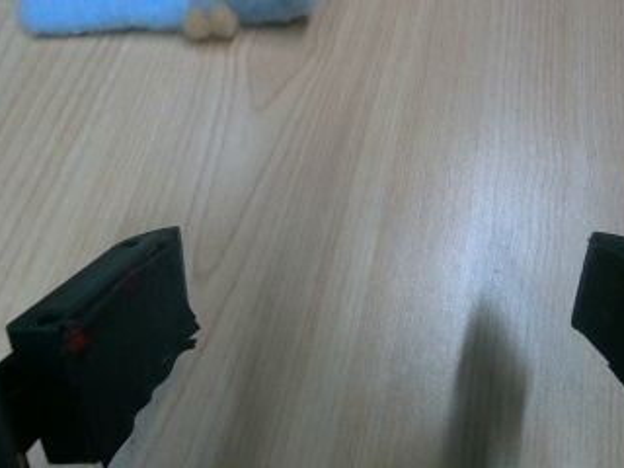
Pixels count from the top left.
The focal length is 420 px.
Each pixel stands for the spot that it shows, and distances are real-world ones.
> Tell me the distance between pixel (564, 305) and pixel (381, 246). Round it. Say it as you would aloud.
Five centimetres
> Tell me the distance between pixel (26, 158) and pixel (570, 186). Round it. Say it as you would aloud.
Seventeen centimetres
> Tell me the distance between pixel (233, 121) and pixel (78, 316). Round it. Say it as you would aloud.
Nine centimetres
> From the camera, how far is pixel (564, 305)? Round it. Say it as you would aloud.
Eleven centimetres
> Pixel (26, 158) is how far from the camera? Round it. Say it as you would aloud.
Fourteen centimetres
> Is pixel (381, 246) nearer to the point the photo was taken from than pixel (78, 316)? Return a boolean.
False
